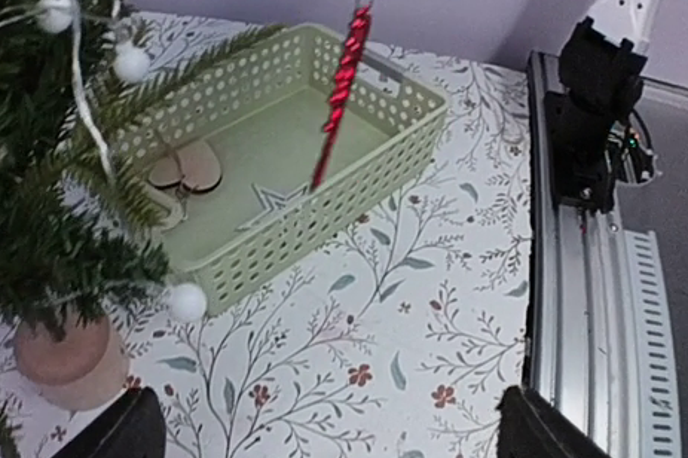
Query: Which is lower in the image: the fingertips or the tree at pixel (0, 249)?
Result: The fingertips are lower in the image.
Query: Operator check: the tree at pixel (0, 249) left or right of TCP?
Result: I'm going with left.
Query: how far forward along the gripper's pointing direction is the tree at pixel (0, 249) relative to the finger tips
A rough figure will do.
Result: Looks like 5 cm.
